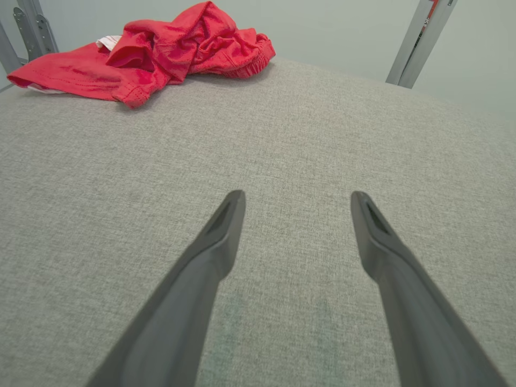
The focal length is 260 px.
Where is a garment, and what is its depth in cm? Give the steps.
Position in the image: (164, 50)
Edge pixels: (41, 89), (255, 31)
Apparent span = sqrt((255 - 41)^2 + (89 - 31)^2) = 222 px
True span ≈ 22.5 cm
Depth = focal length * true span / apparent span = 260 * 22.5 / 222 = 26.4 cm
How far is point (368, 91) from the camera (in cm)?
35.4
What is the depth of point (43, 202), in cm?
15.9
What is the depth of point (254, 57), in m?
0.282
